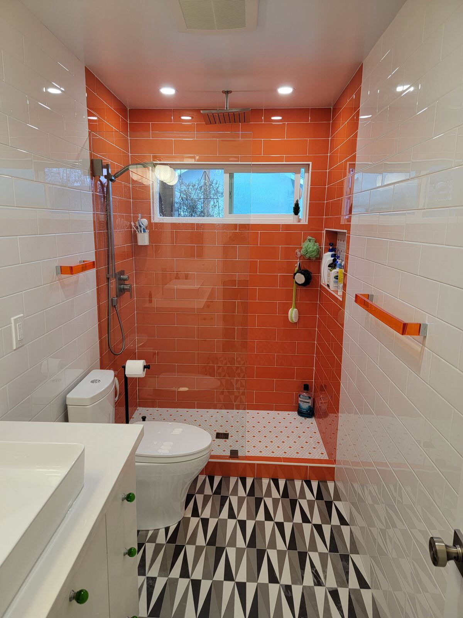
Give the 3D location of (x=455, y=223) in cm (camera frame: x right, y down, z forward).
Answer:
(66, -25, 118)

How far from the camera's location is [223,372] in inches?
110

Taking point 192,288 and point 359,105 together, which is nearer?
point 359,105

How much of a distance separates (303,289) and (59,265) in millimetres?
2004

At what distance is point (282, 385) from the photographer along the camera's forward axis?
11.6 feet

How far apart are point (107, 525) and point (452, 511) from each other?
1.01 m

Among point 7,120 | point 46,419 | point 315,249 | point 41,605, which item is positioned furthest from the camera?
point 315,249

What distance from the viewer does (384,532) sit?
1.75 m

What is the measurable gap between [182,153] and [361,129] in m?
1.05

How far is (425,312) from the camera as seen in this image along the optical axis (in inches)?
53.1

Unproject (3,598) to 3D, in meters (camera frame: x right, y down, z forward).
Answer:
(-0.43, 0.55, 0.75)

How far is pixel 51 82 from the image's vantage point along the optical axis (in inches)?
76.2

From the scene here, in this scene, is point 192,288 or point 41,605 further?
point 192,288

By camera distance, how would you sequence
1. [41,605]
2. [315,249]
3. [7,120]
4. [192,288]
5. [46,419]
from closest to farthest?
[41,605], [7,120], [46,419], [192,288], [315,249]

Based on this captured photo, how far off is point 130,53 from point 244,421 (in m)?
2.36

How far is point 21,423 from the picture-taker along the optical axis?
1.52 m

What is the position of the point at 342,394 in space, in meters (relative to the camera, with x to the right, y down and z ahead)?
(0.70, 0.54, 2.52)

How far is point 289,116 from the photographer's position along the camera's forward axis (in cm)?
314

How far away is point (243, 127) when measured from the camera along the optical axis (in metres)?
3.02

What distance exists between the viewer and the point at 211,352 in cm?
278

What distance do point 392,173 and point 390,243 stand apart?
0.30 m

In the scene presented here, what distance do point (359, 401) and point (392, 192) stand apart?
1.10 metres

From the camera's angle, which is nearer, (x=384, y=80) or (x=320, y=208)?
(x=384, y=80)
